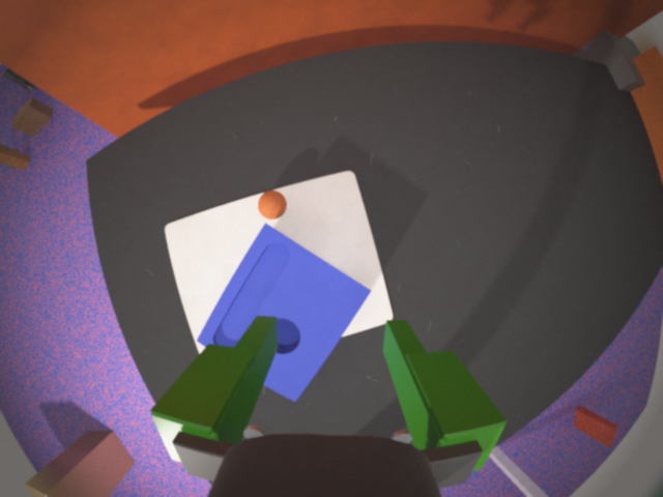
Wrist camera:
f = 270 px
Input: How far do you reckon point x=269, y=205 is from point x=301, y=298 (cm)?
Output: 12.5 cm
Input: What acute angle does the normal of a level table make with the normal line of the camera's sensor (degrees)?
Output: 4 deg
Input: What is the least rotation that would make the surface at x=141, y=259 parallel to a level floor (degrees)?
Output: 0 deg
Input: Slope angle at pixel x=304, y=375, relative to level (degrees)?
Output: 0 deg
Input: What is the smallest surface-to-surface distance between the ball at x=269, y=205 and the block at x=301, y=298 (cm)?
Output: 0.9 cm
